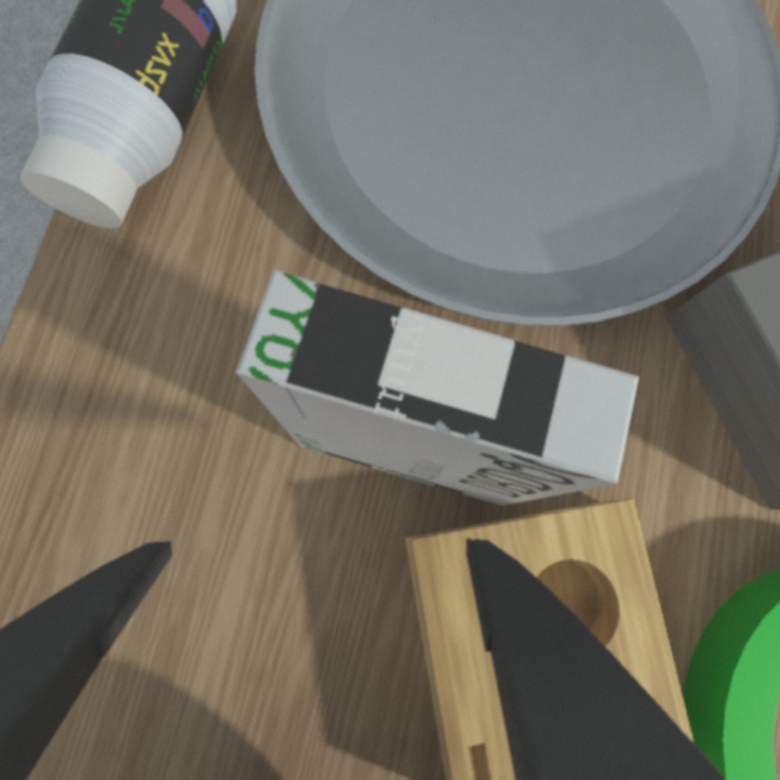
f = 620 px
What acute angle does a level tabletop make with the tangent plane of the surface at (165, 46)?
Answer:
~47°
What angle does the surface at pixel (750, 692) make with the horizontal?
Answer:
~0°
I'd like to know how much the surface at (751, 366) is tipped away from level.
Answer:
~90°
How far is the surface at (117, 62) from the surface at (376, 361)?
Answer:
~6 inches
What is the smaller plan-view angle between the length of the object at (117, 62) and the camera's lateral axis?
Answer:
~73°
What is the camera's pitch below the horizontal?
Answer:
~77°
